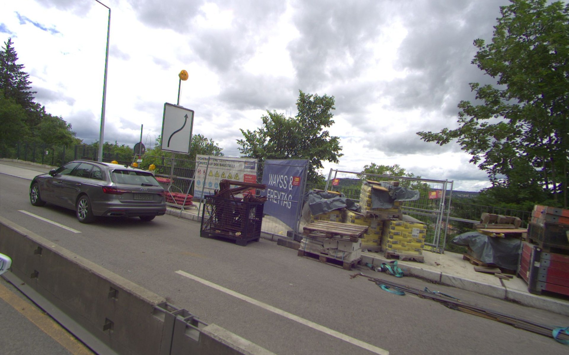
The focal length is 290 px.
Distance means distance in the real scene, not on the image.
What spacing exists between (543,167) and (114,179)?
43.7 ft

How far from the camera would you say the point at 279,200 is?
8.91m

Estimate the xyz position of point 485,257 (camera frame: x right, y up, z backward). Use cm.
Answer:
(422, -146, -616)

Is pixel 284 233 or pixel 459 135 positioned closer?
pixel 284 233

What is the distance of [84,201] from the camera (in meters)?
6.90

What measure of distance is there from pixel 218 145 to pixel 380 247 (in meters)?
29.9

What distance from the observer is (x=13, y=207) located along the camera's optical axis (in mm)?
7742

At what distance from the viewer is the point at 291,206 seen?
7.92 metres

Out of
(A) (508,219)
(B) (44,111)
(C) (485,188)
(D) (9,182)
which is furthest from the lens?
(B) (44,111)

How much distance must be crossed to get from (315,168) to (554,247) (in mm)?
10495

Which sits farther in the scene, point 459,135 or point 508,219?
point 459,135

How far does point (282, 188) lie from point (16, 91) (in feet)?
192

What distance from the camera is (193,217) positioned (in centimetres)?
924

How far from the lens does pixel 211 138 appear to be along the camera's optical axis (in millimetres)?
34020

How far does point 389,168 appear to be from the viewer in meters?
26.3

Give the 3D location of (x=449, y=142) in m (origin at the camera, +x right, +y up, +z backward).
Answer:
(5.24, 1.33, -9.39)

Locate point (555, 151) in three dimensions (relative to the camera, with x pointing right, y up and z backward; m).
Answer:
(7.43, 0.91, -8.07)

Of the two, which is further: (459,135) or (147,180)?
(459,135)

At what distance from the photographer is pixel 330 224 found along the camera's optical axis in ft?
21.6

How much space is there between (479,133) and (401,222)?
6.51 m

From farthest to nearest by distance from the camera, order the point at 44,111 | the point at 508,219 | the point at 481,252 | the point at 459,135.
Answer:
1. the point at 44,111
2. the point at 459,135
3. the point at 508,219
4. the point at 481,252

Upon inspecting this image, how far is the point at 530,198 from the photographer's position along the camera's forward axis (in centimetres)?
932

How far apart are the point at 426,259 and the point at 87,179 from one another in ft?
26.9
